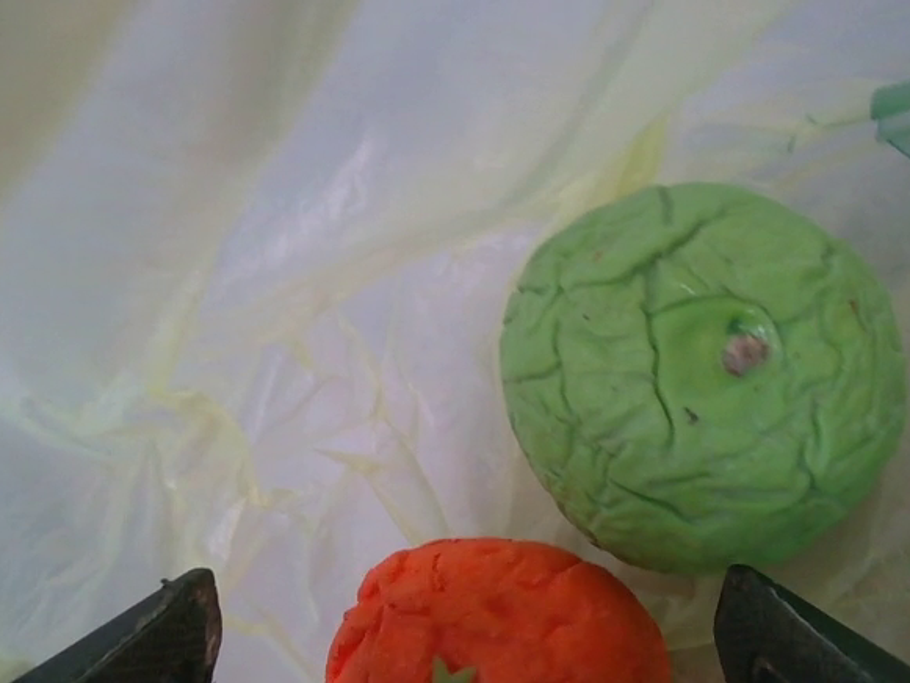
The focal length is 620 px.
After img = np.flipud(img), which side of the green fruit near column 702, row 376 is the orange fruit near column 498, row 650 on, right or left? Left
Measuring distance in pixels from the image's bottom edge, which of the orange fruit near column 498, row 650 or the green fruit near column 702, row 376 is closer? The orange fruit
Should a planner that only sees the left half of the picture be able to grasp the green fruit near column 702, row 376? No
